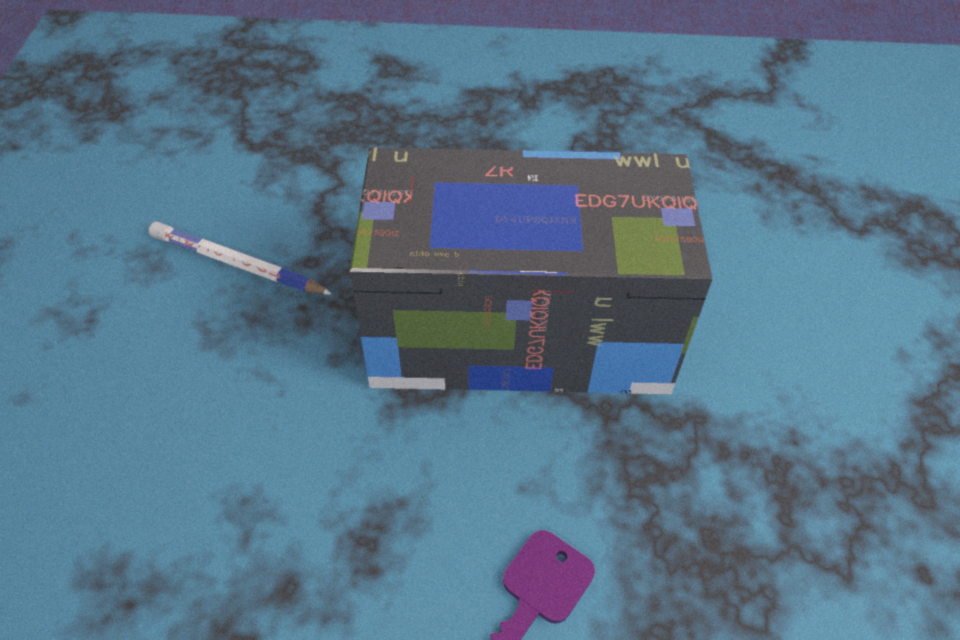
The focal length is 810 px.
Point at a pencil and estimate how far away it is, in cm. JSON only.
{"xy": [235, 258], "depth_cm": 35.6}
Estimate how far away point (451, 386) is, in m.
0.32
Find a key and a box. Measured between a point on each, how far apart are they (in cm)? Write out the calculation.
Key: at (544, 583), depth ~ 27.2 cm
Box: at (527, 270), depth ~ 26.8 cm
Offset across the image ~ 10.5 cm
Depth offset = 27.2 - 26.8 = 0.4 cm
Straight-line distance = sqrt(offset across the image**2 + depth offset**2) = sqrt(10.5**2 + 0.4**2) = 10.5 cm
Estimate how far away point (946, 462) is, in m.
0.31
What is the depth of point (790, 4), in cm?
191.6
